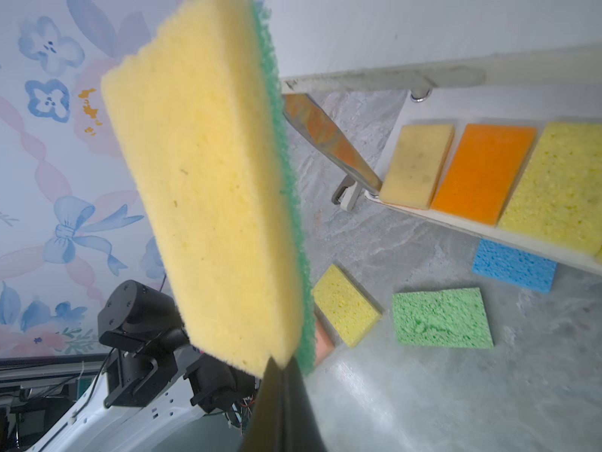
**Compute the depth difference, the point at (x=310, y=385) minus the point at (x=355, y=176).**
It's 10.4 centimeters farther away.

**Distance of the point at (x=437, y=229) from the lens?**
Looks like 42.2 centimeters.

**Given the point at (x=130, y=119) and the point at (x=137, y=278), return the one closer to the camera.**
The point at (x=130, y=119) is nearer.

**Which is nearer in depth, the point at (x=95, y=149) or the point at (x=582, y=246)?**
The point at (x=582, y=246), by the look of it.

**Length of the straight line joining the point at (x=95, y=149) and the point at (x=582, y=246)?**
Around 69.9 centimeters.

